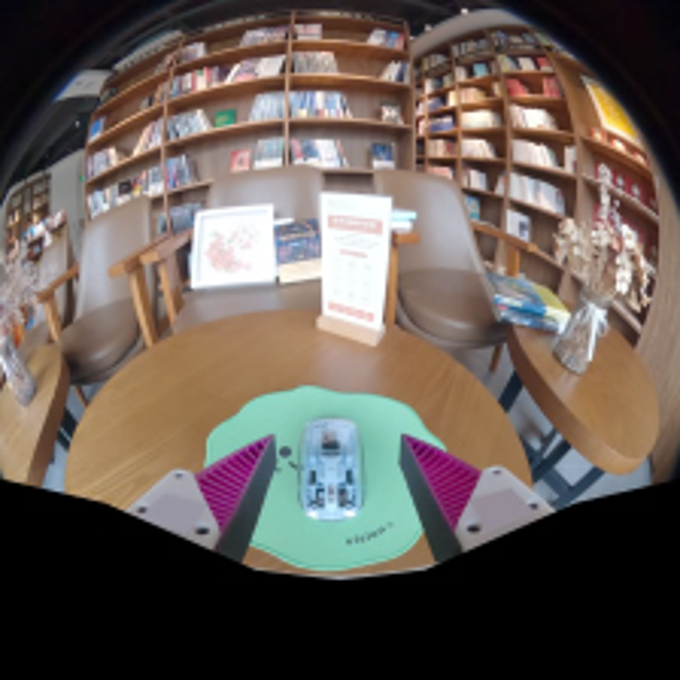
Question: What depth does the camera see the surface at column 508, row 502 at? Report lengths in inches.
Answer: about 2.7 inches

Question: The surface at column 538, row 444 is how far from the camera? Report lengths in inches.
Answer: about 29.0 inches

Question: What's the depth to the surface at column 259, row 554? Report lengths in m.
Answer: about 0.159 meters

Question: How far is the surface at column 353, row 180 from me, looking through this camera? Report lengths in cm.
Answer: about 182.1 centimeters

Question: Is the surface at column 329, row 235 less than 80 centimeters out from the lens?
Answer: yes

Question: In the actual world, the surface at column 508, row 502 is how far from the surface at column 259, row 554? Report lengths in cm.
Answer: about 20.0 centimeters

